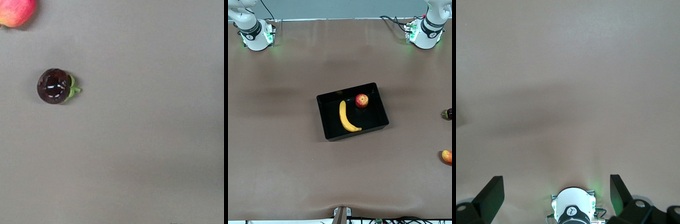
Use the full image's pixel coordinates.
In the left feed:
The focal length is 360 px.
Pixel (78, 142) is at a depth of 658 mm.
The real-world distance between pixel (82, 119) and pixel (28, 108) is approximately 102 mm.
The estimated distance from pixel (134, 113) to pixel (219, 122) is 154 mm.
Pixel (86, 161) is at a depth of 664 mm.
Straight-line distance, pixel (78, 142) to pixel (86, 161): 39 mm.
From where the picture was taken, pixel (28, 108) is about 647 mm away.
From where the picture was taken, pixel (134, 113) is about 649 mm away.
